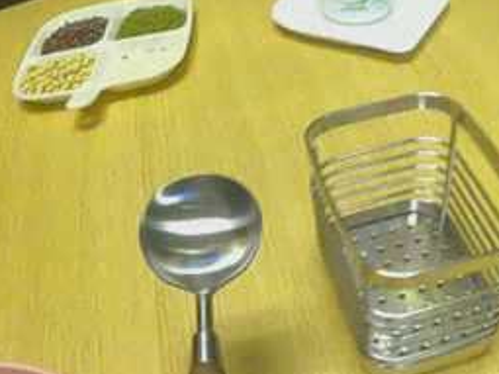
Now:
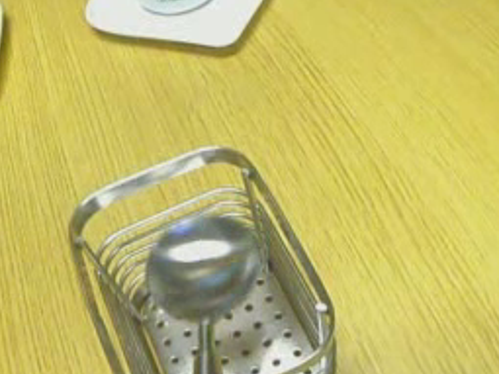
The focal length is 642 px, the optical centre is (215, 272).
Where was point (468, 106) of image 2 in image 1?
out of view
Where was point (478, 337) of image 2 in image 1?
out of view
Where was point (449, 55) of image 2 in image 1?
out of view
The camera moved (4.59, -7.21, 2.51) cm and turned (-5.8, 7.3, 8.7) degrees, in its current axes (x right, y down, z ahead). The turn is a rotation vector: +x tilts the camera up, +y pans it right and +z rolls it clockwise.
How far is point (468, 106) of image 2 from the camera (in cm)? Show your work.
Match in image 1: out of view, so can't triangulate
Depth by eye: about 34.7 cm
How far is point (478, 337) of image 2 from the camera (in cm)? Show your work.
Match in image 1: out of view, so can't triangulate
Depth by eye: about 27.5 cm
